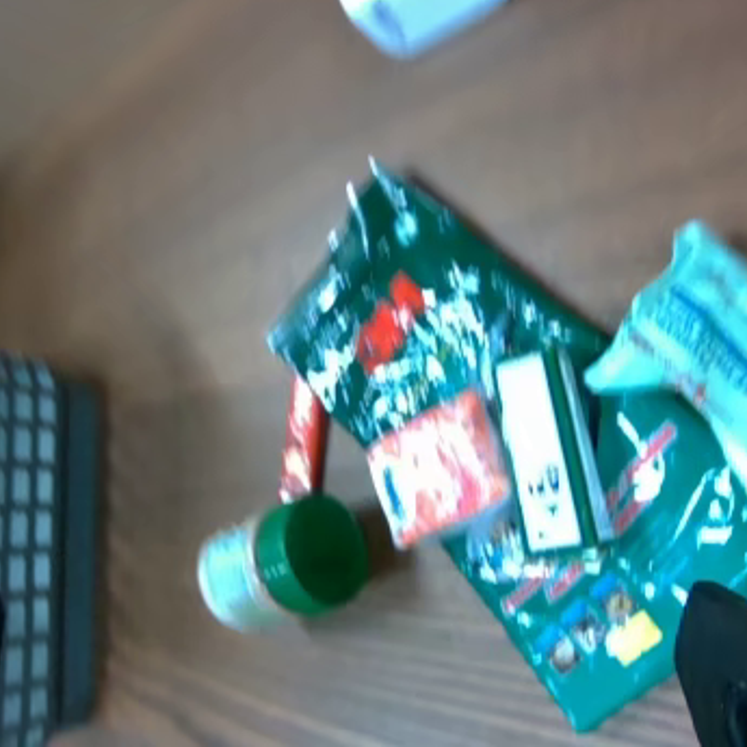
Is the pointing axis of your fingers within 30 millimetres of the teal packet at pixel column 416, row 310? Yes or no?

no

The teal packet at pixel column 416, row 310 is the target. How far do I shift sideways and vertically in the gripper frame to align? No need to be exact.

41 millimetres right and 70 millimetres down

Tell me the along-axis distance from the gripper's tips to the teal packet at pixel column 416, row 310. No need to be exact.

297 millimetres

